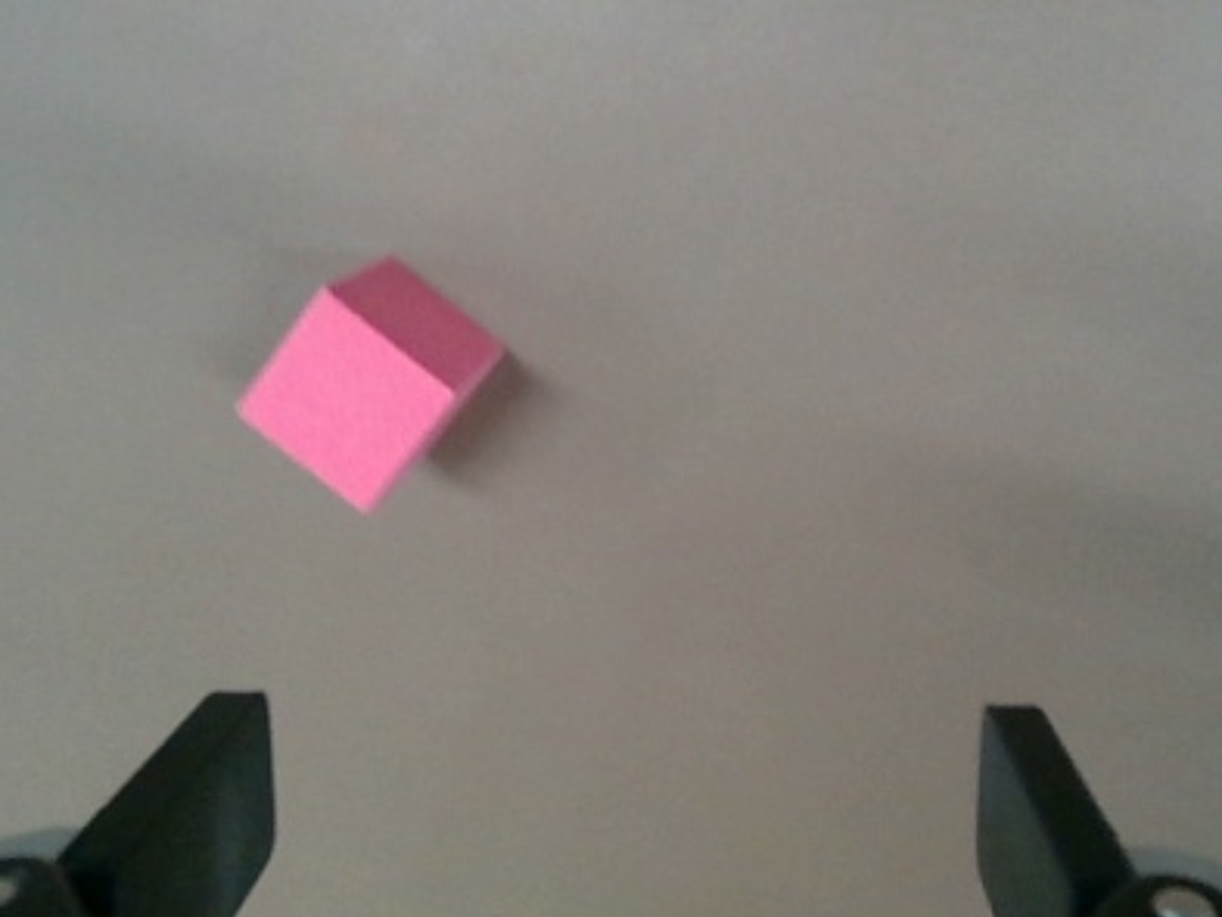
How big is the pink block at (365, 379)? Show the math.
True size: about 8.1 cm
Opposite edges: (297, 463), (437, 292)
Apparent size = sqrt((437 - 297)^2 + (463 - 292)^2) = 221 px
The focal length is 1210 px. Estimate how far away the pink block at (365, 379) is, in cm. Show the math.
Distance from the camera = focal length * true size / apparent size = 1210 * 8.1 / 221 = 44.3 cm
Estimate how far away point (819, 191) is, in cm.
44.1
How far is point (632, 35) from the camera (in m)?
0.44
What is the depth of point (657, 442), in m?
0.47
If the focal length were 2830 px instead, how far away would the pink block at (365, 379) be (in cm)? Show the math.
Distance from the camera = focal length * true size / apparent size = 2830 * 8.1 / 221 = 103.7 cm
